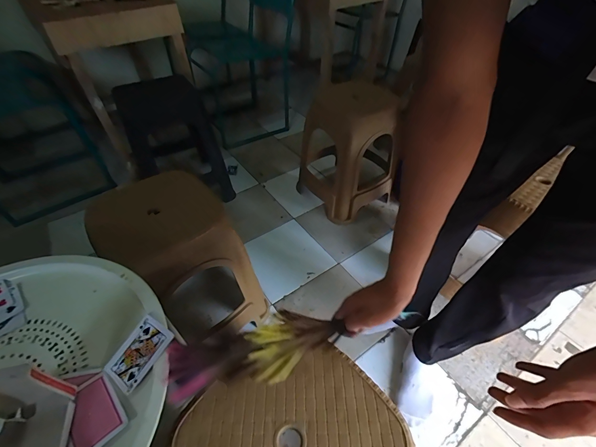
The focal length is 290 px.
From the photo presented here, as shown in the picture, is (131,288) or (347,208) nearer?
(131,288)

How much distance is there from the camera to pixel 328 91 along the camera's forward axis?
1.23m

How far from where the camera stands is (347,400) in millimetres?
408

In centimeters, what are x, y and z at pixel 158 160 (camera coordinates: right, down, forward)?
(-67.9, -30.7, 143.1)

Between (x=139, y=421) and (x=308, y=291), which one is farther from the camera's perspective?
(x=308, y=291)

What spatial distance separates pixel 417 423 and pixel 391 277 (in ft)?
1.87

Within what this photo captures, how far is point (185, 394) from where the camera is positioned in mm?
380

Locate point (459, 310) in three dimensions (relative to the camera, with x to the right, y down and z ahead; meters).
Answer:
(0.376, 0.202, 0.685)

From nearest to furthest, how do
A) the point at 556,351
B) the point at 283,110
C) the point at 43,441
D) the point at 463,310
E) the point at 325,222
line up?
the point at 43,441
the point at 463,310
the point at 556,351
the point at 325,222
the point at 283,110

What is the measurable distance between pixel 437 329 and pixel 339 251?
47.7 centimetres

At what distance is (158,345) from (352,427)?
0.28 m

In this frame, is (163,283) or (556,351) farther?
(556,351)

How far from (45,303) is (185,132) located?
46.15 inches

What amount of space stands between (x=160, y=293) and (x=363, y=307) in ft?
1.38

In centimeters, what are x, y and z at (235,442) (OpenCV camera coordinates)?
(-8.1, 28.1, 37.8)

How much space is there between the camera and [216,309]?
98.0cm

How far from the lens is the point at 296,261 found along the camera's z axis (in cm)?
110.3

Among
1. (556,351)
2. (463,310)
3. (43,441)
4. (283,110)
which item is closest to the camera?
(43,441)

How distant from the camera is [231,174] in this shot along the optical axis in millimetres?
1441

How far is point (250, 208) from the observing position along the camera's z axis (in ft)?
4.29

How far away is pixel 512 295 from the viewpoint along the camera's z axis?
525 mm

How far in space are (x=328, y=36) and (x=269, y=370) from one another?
1.60 m

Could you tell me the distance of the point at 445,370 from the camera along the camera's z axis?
2.768ft
